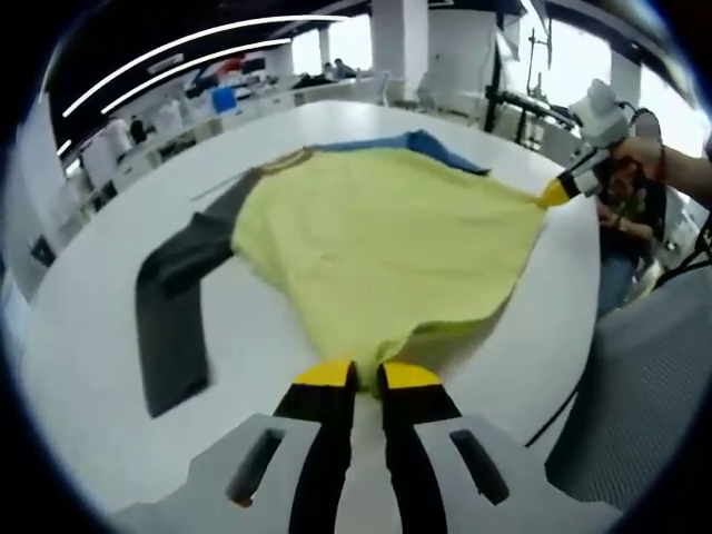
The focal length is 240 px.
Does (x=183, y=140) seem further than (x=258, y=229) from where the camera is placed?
Yes

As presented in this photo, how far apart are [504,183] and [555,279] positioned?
0.206 meters

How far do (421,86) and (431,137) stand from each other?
11.255 feet

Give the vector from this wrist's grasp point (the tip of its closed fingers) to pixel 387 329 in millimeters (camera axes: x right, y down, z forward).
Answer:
(19, -3, 35)

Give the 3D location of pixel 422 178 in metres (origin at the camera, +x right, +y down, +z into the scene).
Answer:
(0.084, -0.121, 0.323)

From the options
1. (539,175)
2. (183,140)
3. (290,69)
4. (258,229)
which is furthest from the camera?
(290,69)

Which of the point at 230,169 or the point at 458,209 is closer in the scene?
the point at 458,209

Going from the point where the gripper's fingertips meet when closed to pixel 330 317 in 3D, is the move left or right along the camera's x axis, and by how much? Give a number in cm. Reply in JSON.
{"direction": "left", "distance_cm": 2.2}

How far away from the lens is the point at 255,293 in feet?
0.646

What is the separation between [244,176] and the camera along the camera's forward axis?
364mm

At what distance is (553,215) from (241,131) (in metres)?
0.913

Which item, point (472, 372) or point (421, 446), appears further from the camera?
point (472, 372)

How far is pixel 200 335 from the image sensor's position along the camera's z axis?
16.3cm

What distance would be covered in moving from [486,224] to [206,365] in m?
0.315

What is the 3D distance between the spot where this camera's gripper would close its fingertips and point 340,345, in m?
0.028

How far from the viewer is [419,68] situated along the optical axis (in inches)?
119.25

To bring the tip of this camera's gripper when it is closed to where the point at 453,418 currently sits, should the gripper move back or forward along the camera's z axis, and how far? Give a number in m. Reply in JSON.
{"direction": "back", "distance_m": 0.062}

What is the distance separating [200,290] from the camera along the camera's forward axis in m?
0.198

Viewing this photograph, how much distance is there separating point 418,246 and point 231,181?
353 mm

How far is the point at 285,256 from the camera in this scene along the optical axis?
213mm

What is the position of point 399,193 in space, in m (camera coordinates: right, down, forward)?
(0.045, -0.089, 0.295)

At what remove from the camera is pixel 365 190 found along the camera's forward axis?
300mm

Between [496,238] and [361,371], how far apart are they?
0.676ft

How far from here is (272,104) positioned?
1.804 m

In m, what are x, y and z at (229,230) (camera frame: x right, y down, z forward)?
(-0.164, -0.038, 0.253)

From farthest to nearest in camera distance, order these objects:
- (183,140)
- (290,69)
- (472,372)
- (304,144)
(290,69), (183,140), (304,144), (472,372)

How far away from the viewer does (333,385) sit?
0.284 feet
